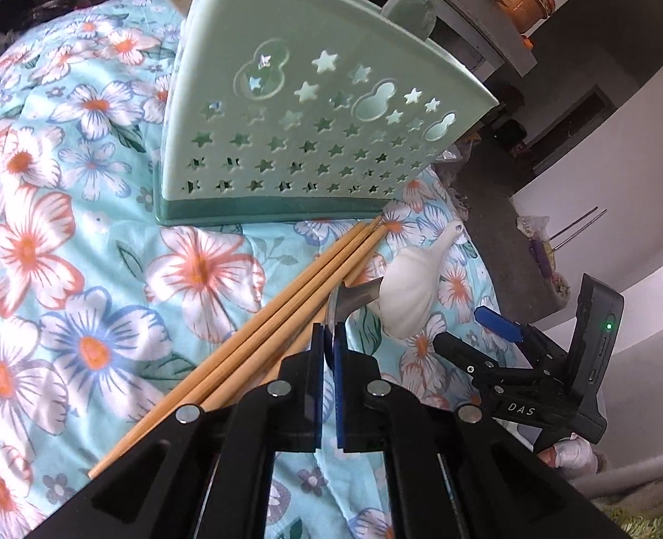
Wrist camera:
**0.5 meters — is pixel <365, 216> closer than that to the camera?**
yes

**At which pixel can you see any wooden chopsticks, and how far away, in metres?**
<251, 329>, 0.15 meters

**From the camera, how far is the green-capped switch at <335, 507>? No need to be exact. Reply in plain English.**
I'd need a view that shows the green-capped switch, and this one doesn't.

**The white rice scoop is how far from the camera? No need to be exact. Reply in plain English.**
It's 0.19 meters away.

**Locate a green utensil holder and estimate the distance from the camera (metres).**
<308, 138>, 0.14 meters

